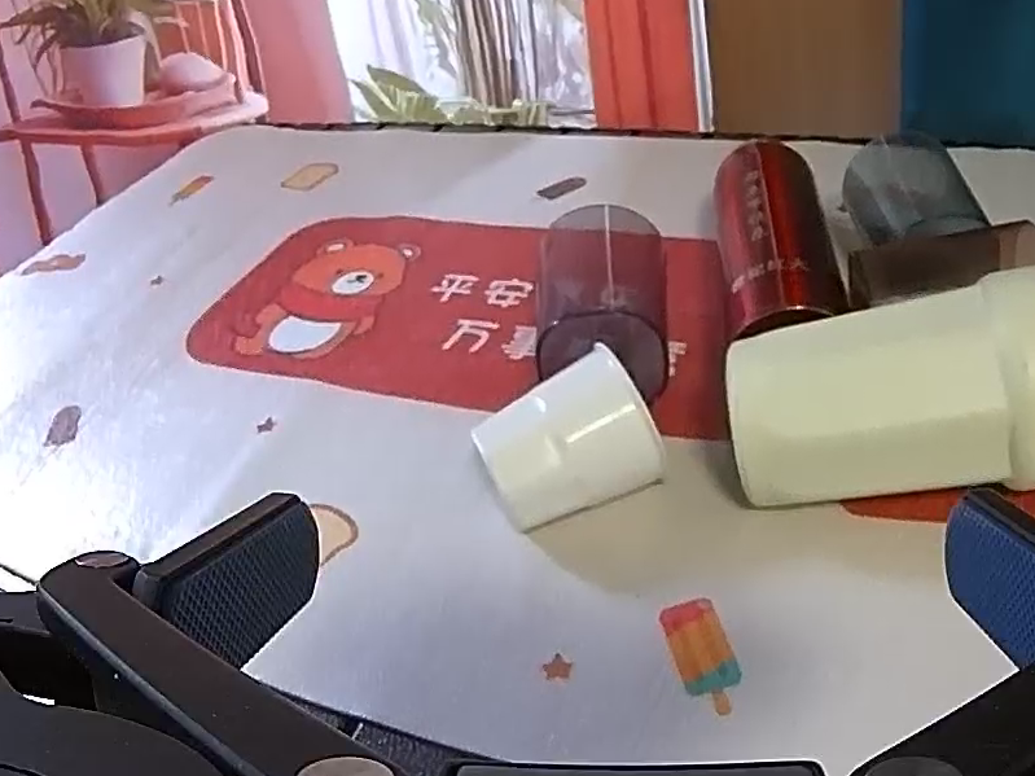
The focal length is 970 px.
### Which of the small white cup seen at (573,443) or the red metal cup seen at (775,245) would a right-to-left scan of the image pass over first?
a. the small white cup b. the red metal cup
b

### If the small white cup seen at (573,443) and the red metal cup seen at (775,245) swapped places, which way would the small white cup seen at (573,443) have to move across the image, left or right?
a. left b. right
b

